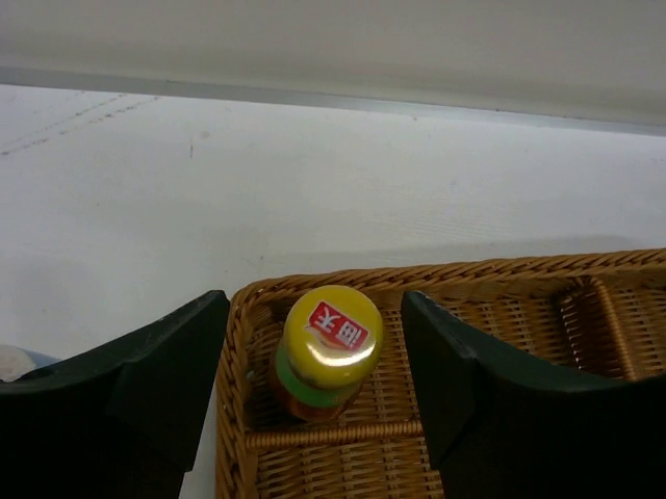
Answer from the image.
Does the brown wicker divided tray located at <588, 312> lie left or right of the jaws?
right
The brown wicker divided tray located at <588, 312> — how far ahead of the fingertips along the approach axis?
3.0 inches
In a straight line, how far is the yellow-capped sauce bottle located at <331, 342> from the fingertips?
0.9 inches
